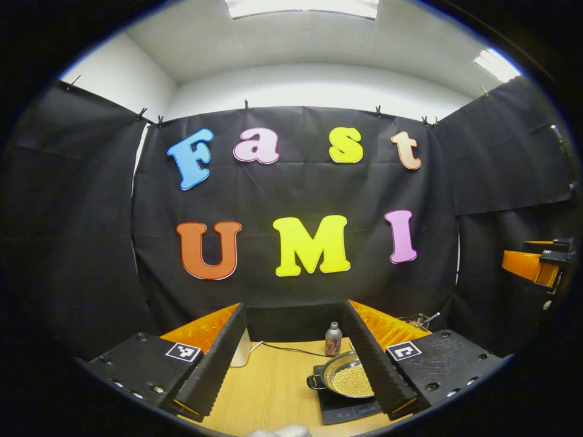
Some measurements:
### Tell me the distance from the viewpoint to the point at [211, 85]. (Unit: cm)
Somewhere near 105.8cm.

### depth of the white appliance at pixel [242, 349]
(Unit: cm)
Estimated at 49.5cm.

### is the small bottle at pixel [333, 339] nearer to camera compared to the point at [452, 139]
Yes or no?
yes

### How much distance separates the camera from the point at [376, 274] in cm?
Around 80.0cm.

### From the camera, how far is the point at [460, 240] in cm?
Approximately 73.0cm.

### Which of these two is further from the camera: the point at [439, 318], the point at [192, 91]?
The point at [192, 91] sits farther back.

